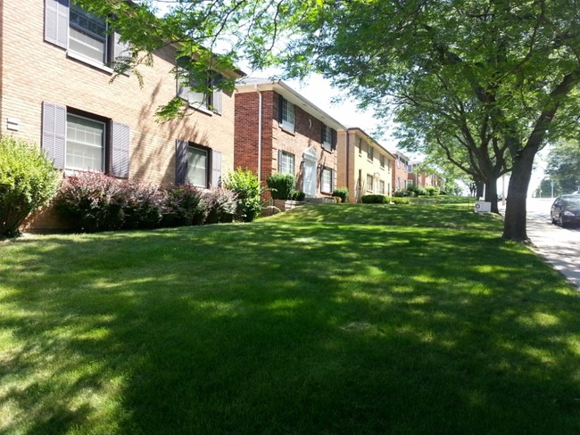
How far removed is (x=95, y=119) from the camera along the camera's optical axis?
11086 millimetres

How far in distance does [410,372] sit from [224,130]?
1464 centimetres

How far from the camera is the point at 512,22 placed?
5832 mm

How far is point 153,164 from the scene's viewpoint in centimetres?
1291

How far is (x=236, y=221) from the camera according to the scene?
1598 centimetres

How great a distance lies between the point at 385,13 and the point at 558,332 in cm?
425

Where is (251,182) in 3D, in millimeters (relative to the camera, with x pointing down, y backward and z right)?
(-1359, -16438, -1496)

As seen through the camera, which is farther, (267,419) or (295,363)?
(295,363)

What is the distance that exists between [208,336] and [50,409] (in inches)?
49.3

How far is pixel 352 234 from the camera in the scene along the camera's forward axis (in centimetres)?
1084

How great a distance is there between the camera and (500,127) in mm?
10578

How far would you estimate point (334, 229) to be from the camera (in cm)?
1212

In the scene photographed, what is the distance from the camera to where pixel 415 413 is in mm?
2537

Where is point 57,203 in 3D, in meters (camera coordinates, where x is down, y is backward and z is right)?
(-0.31, -9.48, -5.17)

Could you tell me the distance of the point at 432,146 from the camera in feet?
97.6

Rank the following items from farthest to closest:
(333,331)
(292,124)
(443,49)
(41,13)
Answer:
(292,124)
(41,13)
(443,49)
(333,331)

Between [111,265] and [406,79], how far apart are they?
1200 centimetres

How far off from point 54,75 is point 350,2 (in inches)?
282

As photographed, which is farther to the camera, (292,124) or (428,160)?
(428,160)

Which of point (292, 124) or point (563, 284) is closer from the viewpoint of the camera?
point (563, 284)

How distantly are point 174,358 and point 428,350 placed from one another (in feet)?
6.46

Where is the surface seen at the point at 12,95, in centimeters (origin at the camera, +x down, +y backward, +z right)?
(-251, -878, -572)

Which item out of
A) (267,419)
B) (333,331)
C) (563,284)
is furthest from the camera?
(563,284)
